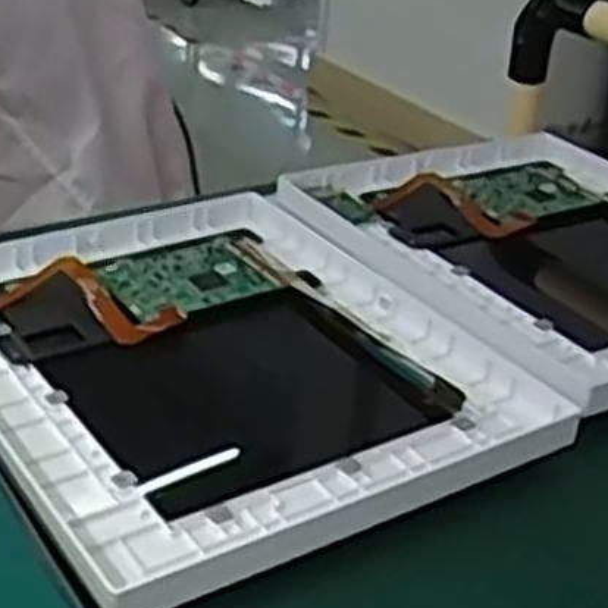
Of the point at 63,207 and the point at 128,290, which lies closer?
the point at 128,290

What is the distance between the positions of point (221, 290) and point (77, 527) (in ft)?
0.685

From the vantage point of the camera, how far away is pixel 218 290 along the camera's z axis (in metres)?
0.647

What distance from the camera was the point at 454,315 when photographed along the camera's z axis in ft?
2.069

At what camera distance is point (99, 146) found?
2.828 ft

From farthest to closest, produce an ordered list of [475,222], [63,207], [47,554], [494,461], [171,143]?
[171,143], [63,207], [475,222], [494,461], [47,554]

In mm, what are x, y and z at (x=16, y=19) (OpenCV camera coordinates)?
(-202, -200, 786)

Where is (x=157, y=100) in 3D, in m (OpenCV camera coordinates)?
(-0.125, -0.173, 0.956)

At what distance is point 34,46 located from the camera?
800 millimetres

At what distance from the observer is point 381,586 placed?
48.5 cm

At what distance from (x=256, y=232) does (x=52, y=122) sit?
203 millimetres

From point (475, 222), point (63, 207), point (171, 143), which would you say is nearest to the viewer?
point (475, 222)

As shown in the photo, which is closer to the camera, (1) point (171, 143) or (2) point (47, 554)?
(2) point (47, 554)

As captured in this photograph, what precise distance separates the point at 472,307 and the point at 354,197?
18.6cm

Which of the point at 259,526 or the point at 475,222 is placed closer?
the point at 259,526

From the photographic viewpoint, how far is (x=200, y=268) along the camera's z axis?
0.669 meters

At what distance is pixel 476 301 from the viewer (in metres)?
0.656

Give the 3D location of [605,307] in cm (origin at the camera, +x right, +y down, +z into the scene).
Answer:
(24.4, 0.3, 91.7)

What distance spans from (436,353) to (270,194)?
8.58 inches

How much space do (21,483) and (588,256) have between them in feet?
1.971

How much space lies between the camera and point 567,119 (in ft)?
9.393

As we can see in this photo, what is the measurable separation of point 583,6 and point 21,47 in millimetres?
425

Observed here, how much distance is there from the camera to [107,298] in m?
0.621
